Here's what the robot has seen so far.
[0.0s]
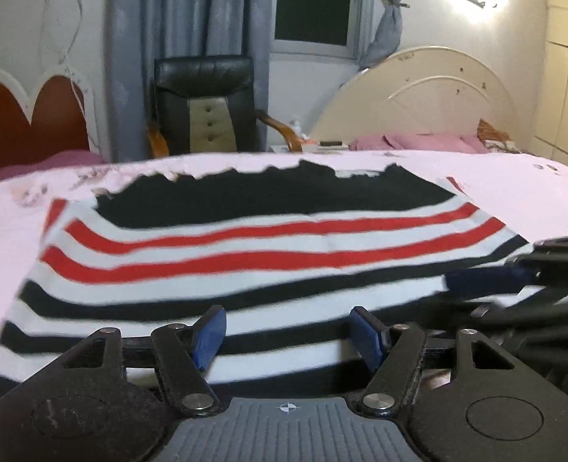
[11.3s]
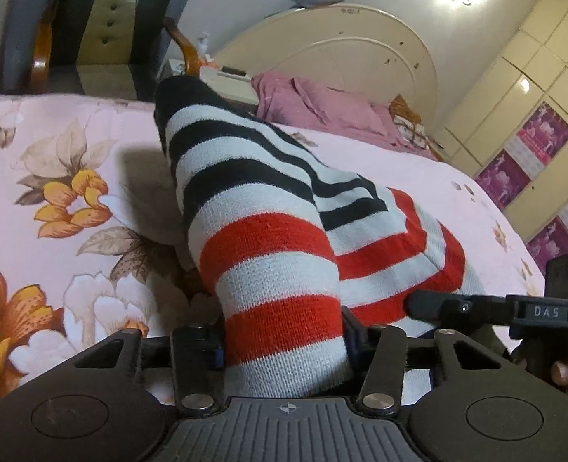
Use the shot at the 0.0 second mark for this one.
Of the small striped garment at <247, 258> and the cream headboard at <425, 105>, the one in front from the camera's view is the small striped garment.
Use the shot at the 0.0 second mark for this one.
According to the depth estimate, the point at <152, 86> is 4 feet from the camera.
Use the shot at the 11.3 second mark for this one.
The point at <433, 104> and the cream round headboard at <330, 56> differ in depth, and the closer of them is the cream round headboard at <330, 56>.
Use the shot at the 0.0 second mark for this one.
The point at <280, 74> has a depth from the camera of 5 feet.
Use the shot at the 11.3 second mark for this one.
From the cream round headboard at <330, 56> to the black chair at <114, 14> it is 4 feet.
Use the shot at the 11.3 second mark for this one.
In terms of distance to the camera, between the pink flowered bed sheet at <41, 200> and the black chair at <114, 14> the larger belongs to the black chair.
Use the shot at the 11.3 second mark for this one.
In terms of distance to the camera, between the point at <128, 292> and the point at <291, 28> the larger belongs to the point at <291, 28>.
